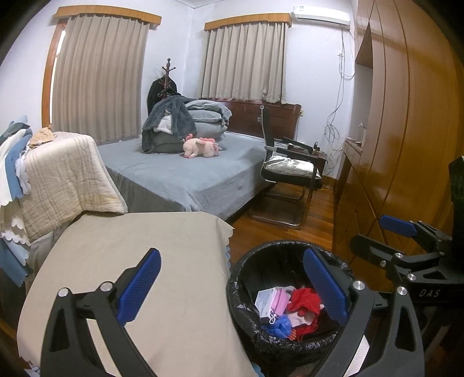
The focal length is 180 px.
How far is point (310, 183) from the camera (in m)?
1.21
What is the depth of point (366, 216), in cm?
68.6
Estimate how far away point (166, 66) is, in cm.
221.1
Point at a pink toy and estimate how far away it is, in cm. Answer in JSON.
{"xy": [194, 147], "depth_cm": 135.2}
